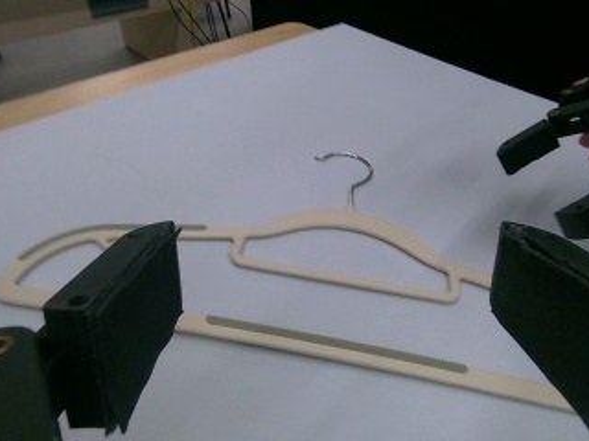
**closer one? the spot at pixel (x=26, y=120) / the spot at pixel (x=238, y=412)**
spot at pixel (x=238, y=412)

**What's the depth to the spot at pixel (x=35, y=142)? Use mm. Just the number.**
354

**distance camera the spot at pixel (x=291, y=311)
Use mm. Just the number.**
245

**the camera and the spot at pixel (x=492, y=109) more than 700 mm apart? Reply YES or NO.**
NO

**How far from the camera would you say the spot at pixel (x=94, y=54) is? Use mm. Just the number.**
1904

**If I'm looking through this camera, how far away is the spot at pixel (x=214, y=419)? Use mm. Just the number.**
196

**How distant is the spot at pixel (x=26, y=120) from the spot at pixel (x=492, y=109)? Use mm. Just the number.**
509

**Tell me how far it is between the spot at pixel (x=214, y=419) and the spot at pixel (x=94, y=54). Use mm. Just the number.**
2136

